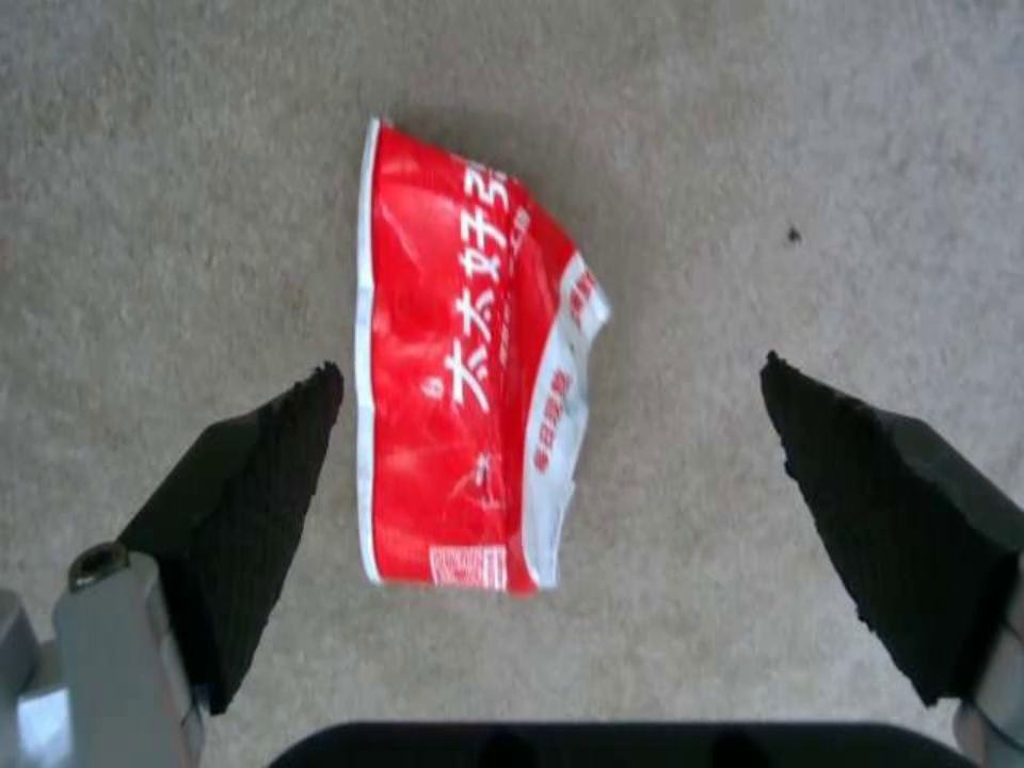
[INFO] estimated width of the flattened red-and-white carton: 9.7 cm
